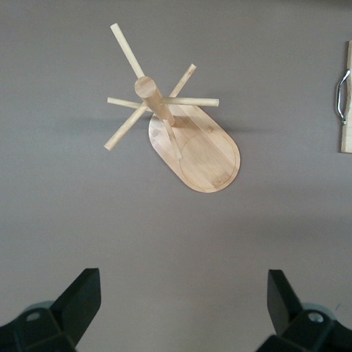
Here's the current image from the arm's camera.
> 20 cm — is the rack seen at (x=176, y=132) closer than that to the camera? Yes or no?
no
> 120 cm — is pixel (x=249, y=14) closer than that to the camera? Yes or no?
yes
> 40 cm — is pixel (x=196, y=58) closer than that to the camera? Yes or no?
no
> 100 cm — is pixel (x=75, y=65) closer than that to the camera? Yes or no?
yes
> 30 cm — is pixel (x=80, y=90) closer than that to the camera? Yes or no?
no
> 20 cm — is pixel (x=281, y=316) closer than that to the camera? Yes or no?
yes
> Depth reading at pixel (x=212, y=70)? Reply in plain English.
The camera sees pixel (x=212, y=70) at a depth of 60.2 cm.
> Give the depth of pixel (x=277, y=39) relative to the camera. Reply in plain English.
From the lens, pixel (x=277, y=39) is about 58.8 cm away.
